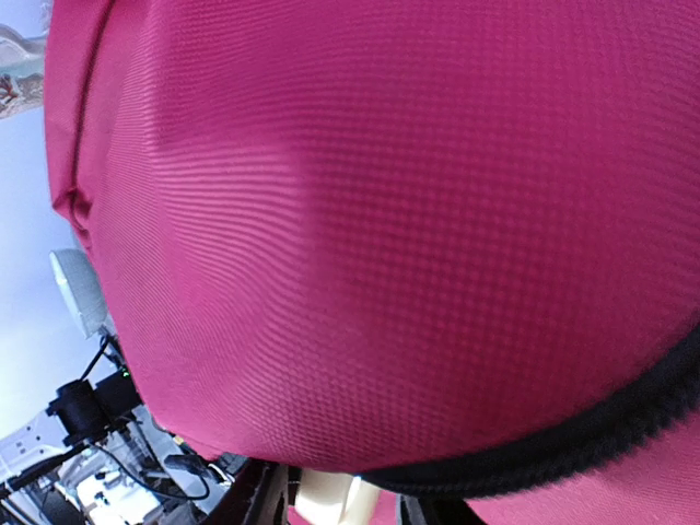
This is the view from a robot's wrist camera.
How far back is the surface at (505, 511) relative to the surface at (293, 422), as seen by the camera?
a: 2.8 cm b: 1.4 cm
a
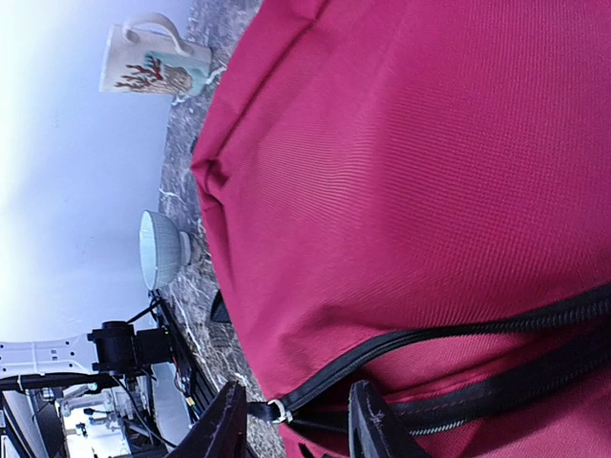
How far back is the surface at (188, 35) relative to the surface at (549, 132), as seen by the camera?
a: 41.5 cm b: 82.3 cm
a
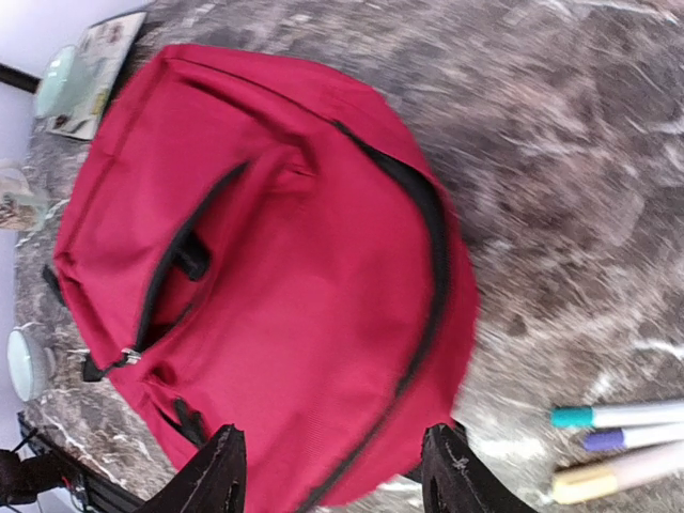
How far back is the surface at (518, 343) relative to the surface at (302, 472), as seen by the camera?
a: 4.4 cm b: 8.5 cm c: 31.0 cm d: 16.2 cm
a
